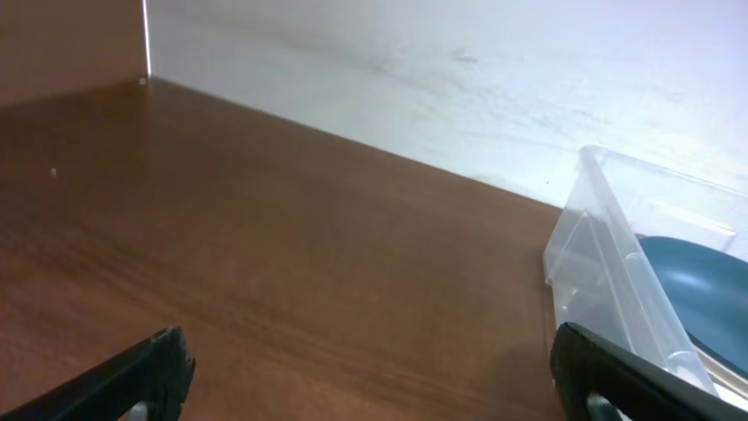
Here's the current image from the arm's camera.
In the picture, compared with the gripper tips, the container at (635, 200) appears higher.
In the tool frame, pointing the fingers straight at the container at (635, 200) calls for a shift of 29.3 centimeters right and 10.3 centimeters down.
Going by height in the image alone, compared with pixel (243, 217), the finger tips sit lower.
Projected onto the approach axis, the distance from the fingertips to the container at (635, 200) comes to 31.6 centimeters.
